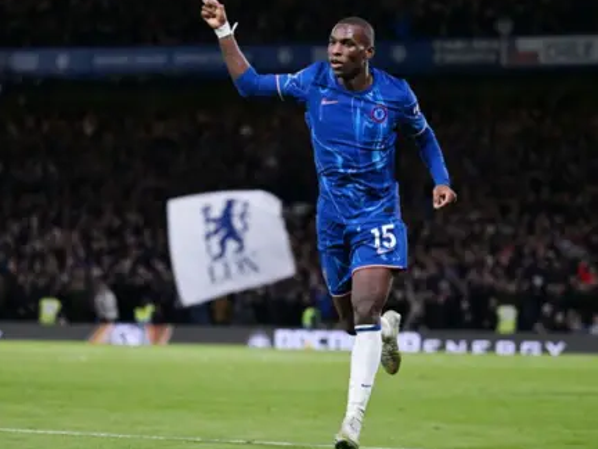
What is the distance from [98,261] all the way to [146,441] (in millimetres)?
22850

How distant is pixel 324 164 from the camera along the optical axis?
9.43 m

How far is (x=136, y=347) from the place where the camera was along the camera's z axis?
2621 centimetres

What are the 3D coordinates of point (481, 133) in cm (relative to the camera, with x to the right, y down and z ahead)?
(400, -199, 3398)

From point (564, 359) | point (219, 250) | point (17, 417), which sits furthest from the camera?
point (219, 250)

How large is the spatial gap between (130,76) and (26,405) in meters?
23.6

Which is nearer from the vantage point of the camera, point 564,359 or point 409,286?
point 564,359

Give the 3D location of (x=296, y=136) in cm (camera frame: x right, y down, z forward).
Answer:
(-5, -203, 3554)

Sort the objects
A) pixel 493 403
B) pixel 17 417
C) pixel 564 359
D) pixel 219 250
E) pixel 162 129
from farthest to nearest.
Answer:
pixel 162 129 > pixel 219 250 > pixel 564 359 > pixel 493 403 > pixel 17 417

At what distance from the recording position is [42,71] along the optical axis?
35.7 m

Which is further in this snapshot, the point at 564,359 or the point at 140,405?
the point at 564,359

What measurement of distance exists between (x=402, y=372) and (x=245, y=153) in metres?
17.4

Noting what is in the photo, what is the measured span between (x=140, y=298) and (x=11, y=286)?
286cm

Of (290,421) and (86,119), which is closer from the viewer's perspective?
(290,421)

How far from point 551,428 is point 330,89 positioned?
335cm

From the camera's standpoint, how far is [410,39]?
3319 cm

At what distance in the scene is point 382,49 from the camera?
109 ft

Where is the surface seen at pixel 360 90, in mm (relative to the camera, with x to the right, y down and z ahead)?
(373, -809, 9347)

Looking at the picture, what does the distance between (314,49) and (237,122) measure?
3.91 meters

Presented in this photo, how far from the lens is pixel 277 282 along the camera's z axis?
93.6 feet

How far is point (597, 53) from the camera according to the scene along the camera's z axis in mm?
31517

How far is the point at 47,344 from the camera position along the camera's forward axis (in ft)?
86.9

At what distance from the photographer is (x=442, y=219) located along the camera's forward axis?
103 ft
